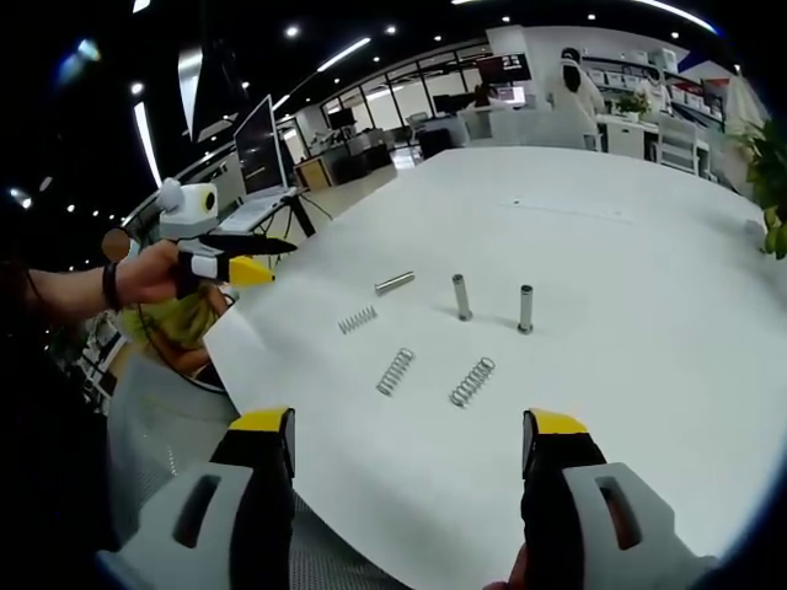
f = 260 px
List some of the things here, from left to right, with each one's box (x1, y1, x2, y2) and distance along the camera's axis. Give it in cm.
- black computer monitor: [235, 96, 288, 197]; 48.8 cm
- black computer monitor: [328, 109, 355, 130]; 403.6 cm
- metal spring: [338, 306, 378, 334]; 34.8 cm
- metal pin: [375, 272, 414, 296]; 37.8 cm
- metal spring: [376, 348, 416, 396]; 27.2 cm
- white chair: [406, 112, 429, 138]; 444.6 cm
- black computer monitor: [433, 92, 475, 114]; 410.8 cm
- metal spring: [449, 356, 496, 408]; 22.8 cm
- metal pin: [453, 274, 472, 321]; 29.0 cm
- metal pin: [518, 285, 534, 334]; 25.1 cm

